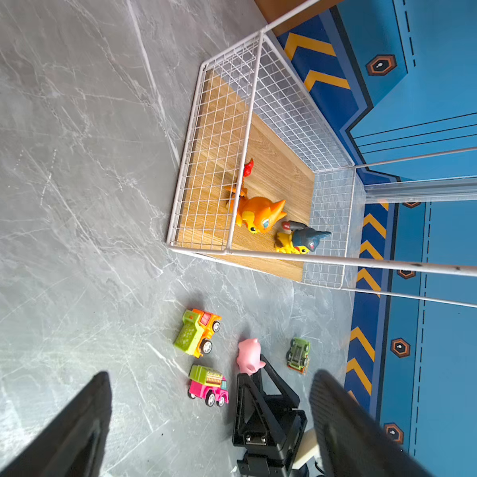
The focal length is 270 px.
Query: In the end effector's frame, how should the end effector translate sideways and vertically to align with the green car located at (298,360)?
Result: Right by 15.1 centimeters and down by 30.0 centimeters.
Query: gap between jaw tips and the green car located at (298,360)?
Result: 42.2 centimeters.
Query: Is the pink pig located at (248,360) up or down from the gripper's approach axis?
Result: Down.
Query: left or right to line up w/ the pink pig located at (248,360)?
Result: Right.
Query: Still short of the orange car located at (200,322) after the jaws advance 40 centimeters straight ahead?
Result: Nope.
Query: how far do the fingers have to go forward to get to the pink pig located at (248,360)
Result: 18.7 centimeters.
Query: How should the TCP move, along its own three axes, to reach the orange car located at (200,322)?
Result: Left by 1.1 centimeters, down by 11.5 centimeters and forward by 15.1 centimeters.
